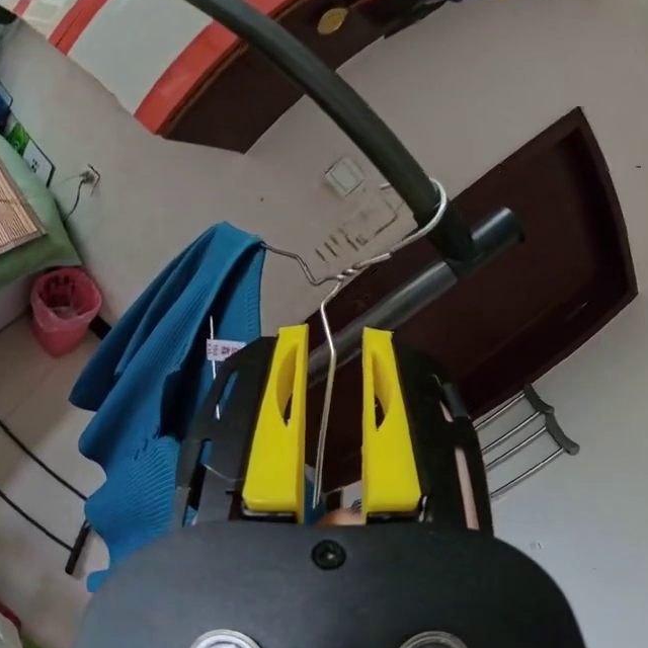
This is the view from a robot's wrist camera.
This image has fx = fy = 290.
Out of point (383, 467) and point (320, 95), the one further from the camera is point (320, 95).
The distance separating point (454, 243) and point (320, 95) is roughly 12.5 cm.
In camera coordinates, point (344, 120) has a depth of 14.5 cm.
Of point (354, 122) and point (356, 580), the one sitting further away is point (354, 122).
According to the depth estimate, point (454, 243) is 17.0 cm from the camera.
